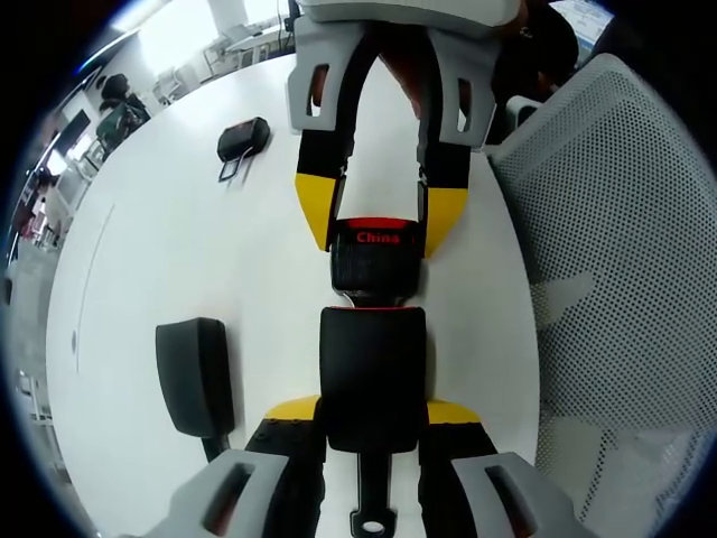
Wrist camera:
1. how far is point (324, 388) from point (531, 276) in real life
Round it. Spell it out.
seven inches
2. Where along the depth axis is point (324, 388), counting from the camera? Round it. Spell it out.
four inches
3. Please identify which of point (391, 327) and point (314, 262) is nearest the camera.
point (391, 327)
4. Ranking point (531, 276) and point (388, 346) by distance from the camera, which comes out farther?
point (531, 276)
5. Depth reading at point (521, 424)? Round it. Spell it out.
four inches
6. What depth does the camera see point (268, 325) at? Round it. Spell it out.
five inches
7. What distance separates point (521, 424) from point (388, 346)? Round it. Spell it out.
four inches
